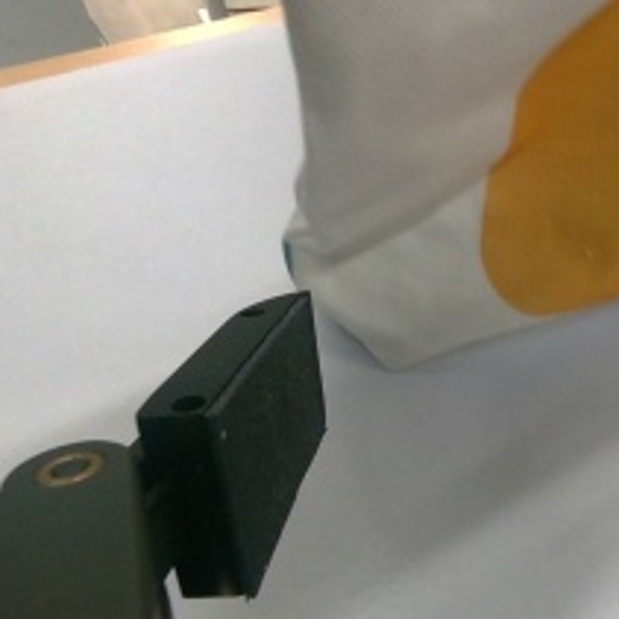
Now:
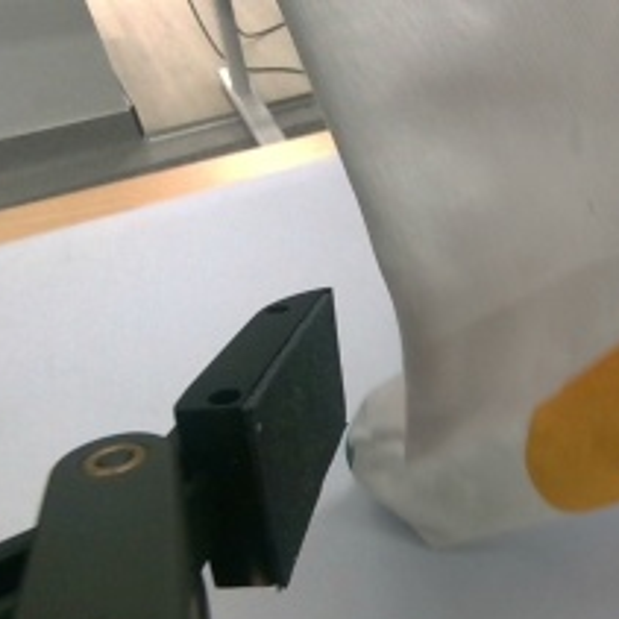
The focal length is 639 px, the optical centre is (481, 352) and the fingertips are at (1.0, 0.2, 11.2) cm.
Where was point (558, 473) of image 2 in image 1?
[518, 268]
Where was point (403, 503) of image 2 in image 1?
[349, 310]
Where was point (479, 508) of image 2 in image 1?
[434, 315]
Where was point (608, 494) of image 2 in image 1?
[575, 290]
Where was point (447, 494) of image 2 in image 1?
[396, 297]
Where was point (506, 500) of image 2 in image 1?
[463, 304]
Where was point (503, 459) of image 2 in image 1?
[454, 252]
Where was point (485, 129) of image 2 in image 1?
out of view
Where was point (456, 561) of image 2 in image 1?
[414, 384]
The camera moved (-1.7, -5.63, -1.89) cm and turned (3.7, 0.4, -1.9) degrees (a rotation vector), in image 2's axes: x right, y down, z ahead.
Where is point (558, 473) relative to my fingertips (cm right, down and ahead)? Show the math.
In image 1: (518, 268)
Lens distortion: small
Without the rotation = (518, 268) rotated by (-3.7, -0.4, 1.9) degrees = (515, 311)
Shift in y = 311 - 473 = -162 px
Pixels from centre = 311 - 352 = -41 px
Depth = (focal length × move down - pixels from centre × move ahead) / shift = (639 × (-5.63) - (-41) × (-1.89)) / (-162) = (-3597.57 - 77.49) / (-162) = -3675.06 / (-162) = 22.7 cm
Right of the camera = (x - centre x) × depth / focal length = (558 - 481) × 22.7 / 639 = 2.7 cm
Down from the camera = (y - centre y) × depth / focal length = (473 - 352) × 22.7 / 639 = 4.3 cm
Offset = (right, down, depth) - fingertips = (2.7, 4.3, 22.7) - (1.0, 0.2, 11.2) = (1.7, 4.1, 11.5) cm
Between the fingers? no
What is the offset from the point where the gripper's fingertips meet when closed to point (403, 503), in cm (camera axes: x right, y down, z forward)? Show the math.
In image 1: (349, 310)
Lens distortion: small
Without the rotation = (349, 310) rotated by (-3.7, -0.4, 1.9) degrees = (345, 347)
Shift in y = 347 - 503 = -156 px
Pixels from centre = 347 - 352 = -5 px
Depth = (focal length × move down - pixels from centre × move ahead) / shift = (639 × (-5.63) - (-5) × (-1.89)) / (-156) = (-3597.57 - 9.45) / (-156) = -3607.02 / (-156) = 23.1 cm
Right of the camera = (x - centre x) × depth / focal length = (403 - 481) × 23.1 / 639 = -2.8 cm
Down from the camera = (y - centre y) × depth / focal length = (503 - 352) × 23.1 / 639 = 5.5 cm
Offset = (right, down, depth) - fingertips = (-2.8, 5.5, 23.1) - (1.0, 0.2, 11.2) = (-3.8, 5.3, 11.9) cm
Between the fingers? no
